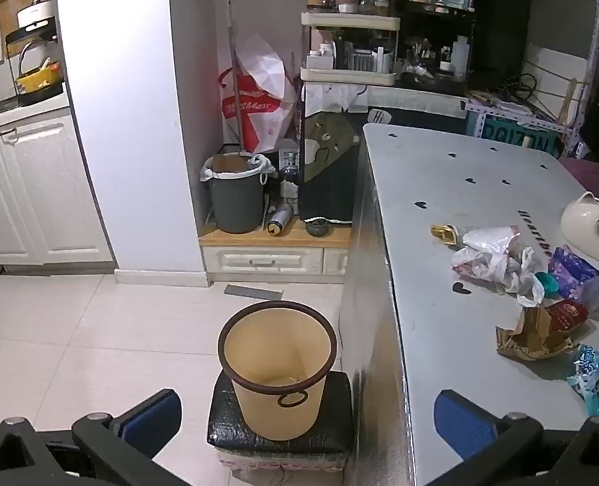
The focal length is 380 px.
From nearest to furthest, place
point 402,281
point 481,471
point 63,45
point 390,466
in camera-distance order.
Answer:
1. point 481,471
2. point 390,466
3. point 402,281
4. point 63,45

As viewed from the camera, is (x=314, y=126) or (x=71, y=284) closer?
(x=314, y=126)

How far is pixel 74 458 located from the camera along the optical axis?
76mm

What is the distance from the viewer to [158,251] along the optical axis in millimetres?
1525

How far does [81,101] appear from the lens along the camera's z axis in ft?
3.757

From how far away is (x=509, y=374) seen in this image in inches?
16.19

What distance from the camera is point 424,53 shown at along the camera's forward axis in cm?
117.9

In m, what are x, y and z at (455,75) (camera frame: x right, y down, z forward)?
(0.534, -0.610, 1.185)

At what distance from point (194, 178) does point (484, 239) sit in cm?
106.8

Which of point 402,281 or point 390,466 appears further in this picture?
point 402,281

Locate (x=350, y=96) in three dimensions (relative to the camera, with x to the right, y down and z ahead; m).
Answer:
(0.166, -0.500, 1.227)

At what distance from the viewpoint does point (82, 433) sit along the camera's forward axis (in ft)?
0.247

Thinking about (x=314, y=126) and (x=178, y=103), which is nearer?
(x=178, y=103)

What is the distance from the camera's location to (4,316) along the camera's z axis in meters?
1.444

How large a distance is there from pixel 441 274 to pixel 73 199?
144.4cm

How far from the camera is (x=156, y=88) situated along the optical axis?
1.130m

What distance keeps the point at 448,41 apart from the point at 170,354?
1.514 m

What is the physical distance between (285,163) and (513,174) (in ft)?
2.834

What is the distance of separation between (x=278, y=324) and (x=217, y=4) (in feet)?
4.433

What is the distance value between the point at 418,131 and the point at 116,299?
1.363 meters

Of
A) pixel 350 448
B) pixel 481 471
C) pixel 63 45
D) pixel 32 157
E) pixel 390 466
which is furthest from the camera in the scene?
pixel 32 157

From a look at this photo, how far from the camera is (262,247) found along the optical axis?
1494 mm

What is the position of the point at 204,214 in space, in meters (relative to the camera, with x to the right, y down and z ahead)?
(-0.377, -0.119, 1.496)
